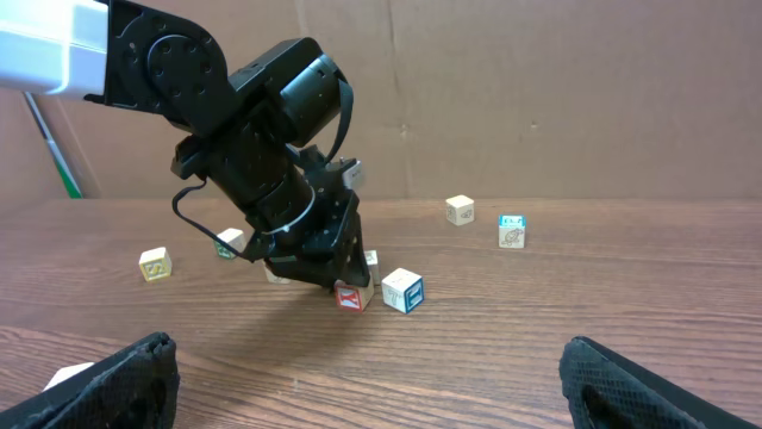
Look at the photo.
Compared with the jaws, the pale cube seen at x=403, y=281 is off to the right.
Counting only the direction the gripper points, the pale cube seen at x=403, y=281 is ahead of the jaw tips by 25.5cm.
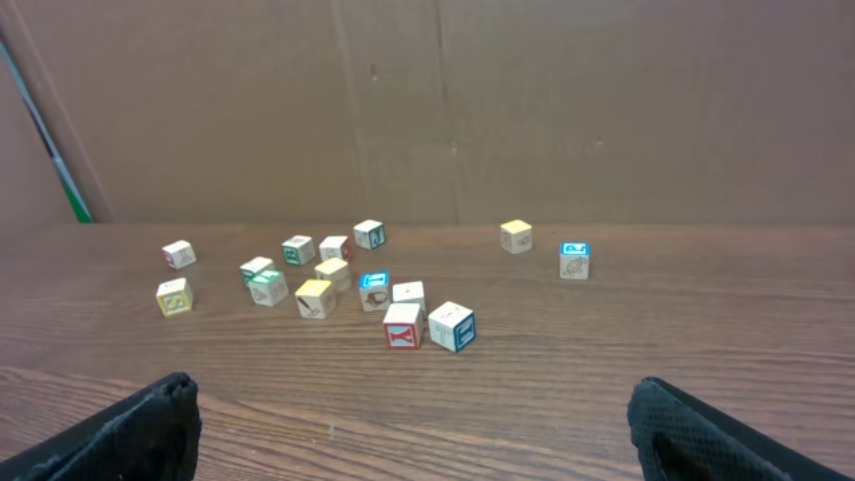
Compared with the jaws, the whitish cube seen at x=376, y=295 is off to the left.
Counting only the direction the gripper points, the whitish cube seen at x=376, y=295 is ahead of the jaw tips by 31.9cm.
